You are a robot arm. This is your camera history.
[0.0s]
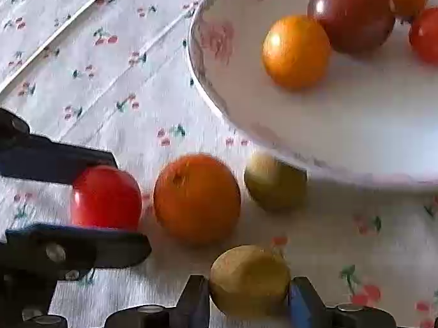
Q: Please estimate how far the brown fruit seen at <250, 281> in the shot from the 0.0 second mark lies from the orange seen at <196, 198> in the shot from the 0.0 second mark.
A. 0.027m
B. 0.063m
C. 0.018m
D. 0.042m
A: D
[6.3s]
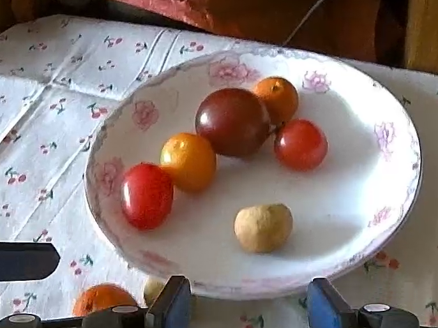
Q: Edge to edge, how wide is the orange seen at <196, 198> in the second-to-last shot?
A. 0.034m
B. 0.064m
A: A
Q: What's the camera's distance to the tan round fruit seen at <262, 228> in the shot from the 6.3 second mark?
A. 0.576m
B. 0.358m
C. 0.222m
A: C
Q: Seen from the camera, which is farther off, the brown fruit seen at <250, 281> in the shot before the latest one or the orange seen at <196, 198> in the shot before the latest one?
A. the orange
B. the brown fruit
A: A
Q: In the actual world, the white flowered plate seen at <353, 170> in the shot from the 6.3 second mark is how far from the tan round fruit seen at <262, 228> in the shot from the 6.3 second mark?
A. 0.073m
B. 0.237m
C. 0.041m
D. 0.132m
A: A
